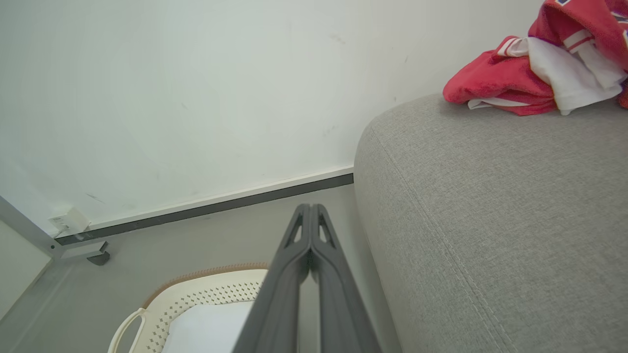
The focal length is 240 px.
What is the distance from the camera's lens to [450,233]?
0.22 metres

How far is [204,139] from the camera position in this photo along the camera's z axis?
703 millimetres

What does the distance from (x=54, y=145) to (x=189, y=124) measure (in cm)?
43.2

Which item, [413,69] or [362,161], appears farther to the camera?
[413,69]

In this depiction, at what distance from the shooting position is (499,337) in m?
0.16

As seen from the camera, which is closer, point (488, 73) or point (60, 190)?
point (488, 73)

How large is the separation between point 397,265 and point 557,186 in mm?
166

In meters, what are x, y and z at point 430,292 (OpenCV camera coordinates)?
(0.109, 0.091, 0.218)

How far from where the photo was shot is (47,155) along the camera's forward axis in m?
0.70

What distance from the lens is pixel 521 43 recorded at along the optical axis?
248 millimetres

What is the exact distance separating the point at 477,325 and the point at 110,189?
1.03 meters

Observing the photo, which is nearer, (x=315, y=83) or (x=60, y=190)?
(x=315, y=83)

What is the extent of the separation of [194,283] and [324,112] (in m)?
0.53

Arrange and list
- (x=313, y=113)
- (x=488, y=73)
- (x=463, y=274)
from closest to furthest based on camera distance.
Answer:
(x=463, y=274) → (x=488, y=73) → (x=313, y=113)

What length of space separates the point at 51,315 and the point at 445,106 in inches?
45.71

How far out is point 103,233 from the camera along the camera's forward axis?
89.6 centimetres

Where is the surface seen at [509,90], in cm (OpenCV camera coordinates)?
(23.3, -12.4, 27.3)

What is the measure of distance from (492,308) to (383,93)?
0.60 meters

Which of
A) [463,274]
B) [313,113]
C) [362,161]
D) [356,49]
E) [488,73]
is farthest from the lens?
[313,113]

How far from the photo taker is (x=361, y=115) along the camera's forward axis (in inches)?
26.93

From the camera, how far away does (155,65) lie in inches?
22.52

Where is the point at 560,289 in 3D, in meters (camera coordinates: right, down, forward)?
(0.168, 0.065, 0.151)

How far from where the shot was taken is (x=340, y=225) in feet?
2.27
